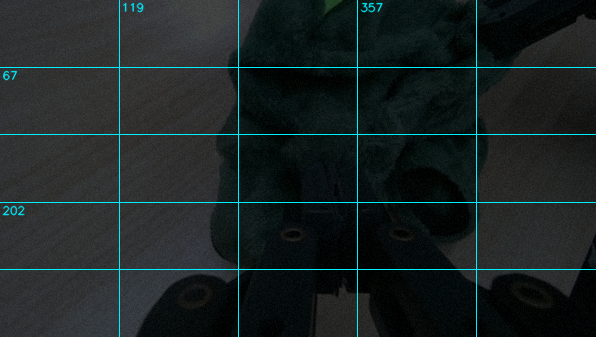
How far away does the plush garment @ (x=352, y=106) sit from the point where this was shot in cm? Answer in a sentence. The plush garment @ (x=352, y=106) appears at a camera distance of 13.6 cm.
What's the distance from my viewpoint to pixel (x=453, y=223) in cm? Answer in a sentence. The camera is separated from pixel (x=453, y=223) by 16.3 cm.
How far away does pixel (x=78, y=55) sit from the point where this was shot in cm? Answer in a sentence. The camera is separated from pixel (x=78, y=55) by 20.5 cm.
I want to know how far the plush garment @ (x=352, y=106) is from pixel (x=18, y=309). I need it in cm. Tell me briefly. Straight-line distance, the plush garment @ (x=352, y=106) to pixel (x=18, y=309): 17.7 cm.
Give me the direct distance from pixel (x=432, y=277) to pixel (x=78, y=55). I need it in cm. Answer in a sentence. The straight-line distance between pixel (x=432, y=277) and pixel (x=78, y=55) is 24.8 cm.
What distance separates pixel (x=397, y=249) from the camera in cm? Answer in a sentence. Pixel (x=397, y=249) lies at roughly 6.4 cm from the camera.
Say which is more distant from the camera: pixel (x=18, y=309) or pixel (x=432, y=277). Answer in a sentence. Of pixel (x=18, y=309) and pixel (x=432, y=277), the one sitting further away is pixel (x=18, y=309).
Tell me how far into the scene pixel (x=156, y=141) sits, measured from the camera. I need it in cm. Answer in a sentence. The distance between the lens and pixel (x=156, y=141) is 18.4 cm.
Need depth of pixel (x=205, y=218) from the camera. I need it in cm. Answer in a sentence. From the lens, pixel (x=205, y=218) is about 16.8 cm away.
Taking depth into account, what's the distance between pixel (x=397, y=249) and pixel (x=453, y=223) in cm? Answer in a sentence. Measured point to point, pixel (x=397, y=249) and pixel (x=453, y=223) are 11.7 cm apart.
